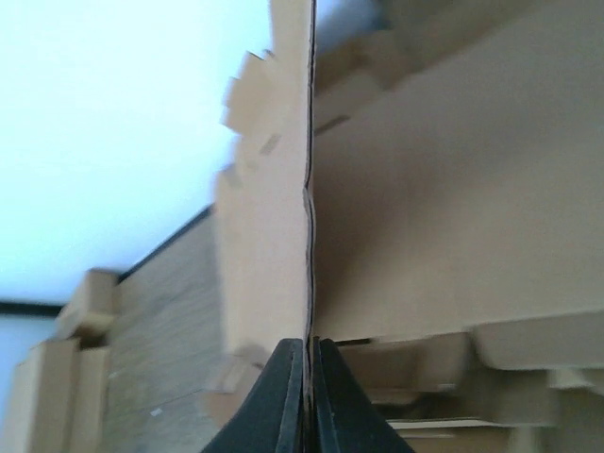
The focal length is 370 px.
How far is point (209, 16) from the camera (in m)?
0.30
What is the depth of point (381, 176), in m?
0.29
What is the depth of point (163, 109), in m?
0.38
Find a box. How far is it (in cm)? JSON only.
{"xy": [87, 316], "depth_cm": 65.6}
